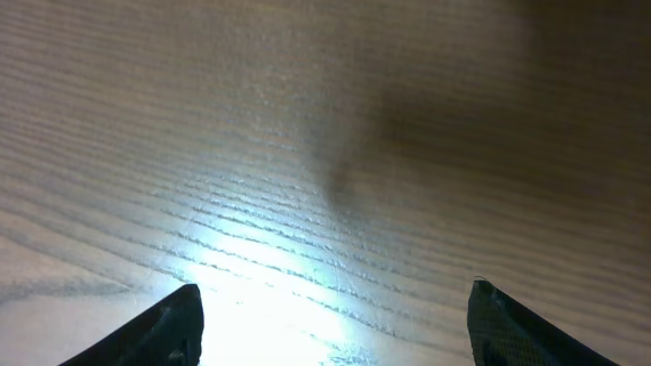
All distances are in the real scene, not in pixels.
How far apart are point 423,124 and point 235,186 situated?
85mm

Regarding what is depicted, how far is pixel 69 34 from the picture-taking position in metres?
0.167

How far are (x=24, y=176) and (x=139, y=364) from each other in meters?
0.157

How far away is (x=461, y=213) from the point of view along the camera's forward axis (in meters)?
0.154

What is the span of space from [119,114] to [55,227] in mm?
63

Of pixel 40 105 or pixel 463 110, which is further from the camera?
pixel 40 105

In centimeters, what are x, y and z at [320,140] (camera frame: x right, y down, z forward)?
(-0.2, -1.8, 15.8)

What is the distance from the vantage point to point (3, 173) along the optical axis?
6.95 inches

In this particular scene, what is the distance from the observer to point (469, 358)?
0.159 meters

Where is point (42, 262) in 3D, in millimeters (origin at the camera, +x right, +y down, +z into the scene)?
(-135, 38, 178)

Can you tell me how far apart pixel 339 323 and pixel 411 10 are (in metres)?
0.136

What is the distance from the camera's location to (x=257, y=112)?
6.31 inches

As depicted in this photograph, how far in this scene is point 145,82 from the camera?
0.165 meters

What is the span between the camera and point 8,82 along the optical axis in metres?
0.172

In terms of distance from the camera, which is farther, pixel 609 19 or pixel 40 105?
pixel 40 105

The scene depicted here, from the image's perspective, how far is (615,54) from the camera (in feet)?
0.465

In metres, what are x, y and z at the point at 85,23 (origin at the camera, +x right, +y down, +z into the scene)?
(-0.108, -0.072, 0.166)

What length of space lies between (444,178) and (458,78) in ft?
0.136

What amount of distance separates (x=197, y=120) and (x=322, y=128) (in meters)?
0.056

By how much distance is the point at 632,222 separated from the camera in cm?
14.6
